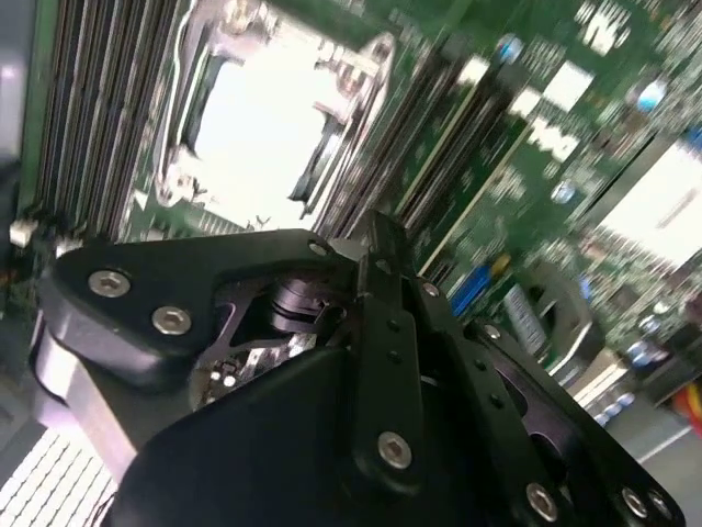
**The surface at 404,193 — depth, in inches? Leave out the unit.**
7.2

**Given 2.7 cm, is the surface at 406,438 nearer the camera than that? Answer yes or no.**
no

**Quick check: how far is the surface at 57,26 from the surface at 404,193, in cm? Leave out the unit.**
14.5

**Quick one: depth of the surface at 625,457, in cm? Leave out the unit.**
9.1

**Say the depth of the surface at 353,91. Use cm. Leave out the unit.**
16.1

